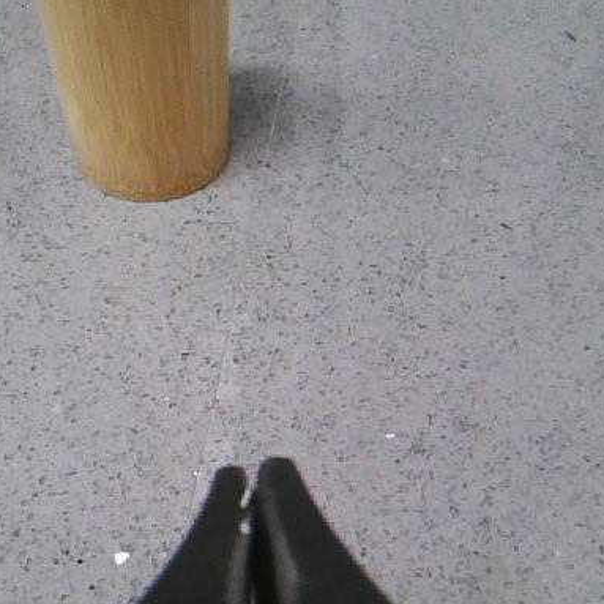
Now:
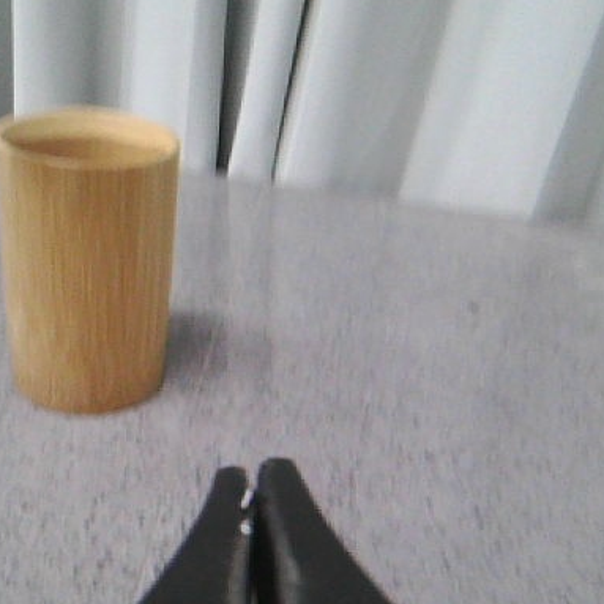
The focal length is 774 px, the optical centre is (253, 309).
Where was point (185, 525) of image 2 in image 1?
[259, 317]
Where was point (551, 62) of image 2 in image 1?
out of view
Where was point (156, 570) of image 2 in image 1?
[235, 362]
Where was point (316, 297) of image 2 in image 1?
[391, 34]
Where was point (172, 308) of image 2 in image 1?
[233, 67]
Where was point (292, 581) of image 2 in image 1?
on the gripper
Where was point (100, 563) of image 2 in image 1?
[183, 358]
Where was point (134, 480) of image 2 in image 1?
[208, 270]
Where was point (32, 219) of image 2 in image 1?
[72, 8]
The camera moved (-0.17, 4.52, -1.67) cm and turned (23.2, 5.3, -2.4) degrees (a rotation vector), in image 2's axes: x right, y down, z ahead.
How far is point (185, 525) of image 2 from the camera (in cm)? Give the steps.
Match in image 1: (259, 317)
Lens distortion: small
Without the rotation = (259, 317) rotated by (-23.2, -5.3, 2.4) degrees = (176, 650)
Disparity in y = 650 - 525 = 125 px
Pixels from centre = 650 - 309 = 341 px
Depth = (focal length * move down - pixels from centre * move ahead) / disparity = (774 * 4.52 - 341 * (-1.67)) / 125 = (3498.48 - (-569.47)) / 125 = 4067.95 / 125 = 32.5 cm
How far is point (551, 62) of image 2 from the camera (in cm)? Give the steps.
Match in image 1: out of view, so can't triangulate
Estimated depth: about 63.5 cm
